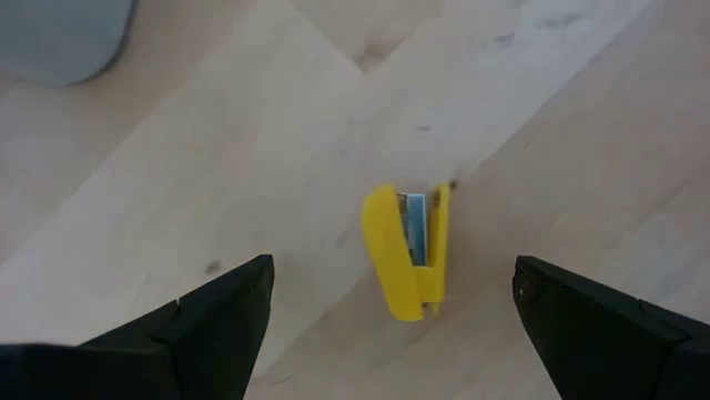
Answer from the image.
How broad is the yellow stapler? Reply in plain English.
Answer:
Maybe 0.023 metres.
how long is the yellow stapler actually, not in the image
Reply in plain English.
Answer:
Approximately 0.035 metres.
